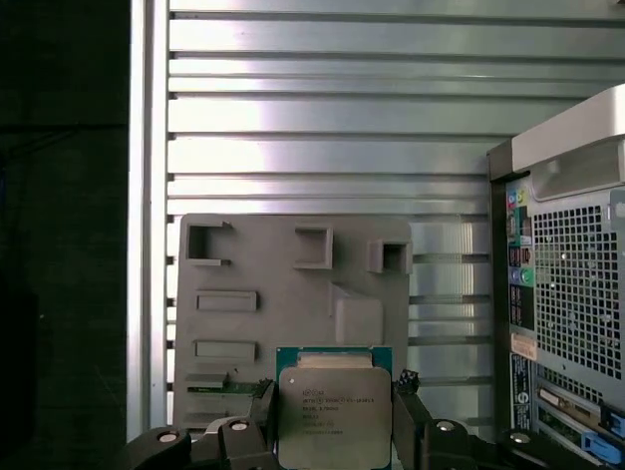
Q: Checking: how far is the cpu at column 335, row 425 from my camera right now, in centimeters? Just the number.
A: 15
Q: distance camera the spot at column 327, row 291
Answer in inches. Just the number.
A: 15
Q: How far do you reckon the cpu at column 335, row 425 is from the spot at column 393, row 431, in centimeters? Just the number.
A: 2
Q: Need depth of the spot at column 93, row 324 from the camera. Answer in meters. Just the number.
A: 1.15
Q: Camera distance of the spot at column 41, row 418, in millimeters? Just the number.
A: 1136
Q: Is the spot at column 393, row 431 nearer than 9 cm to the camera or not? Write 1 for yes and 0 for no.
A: 0
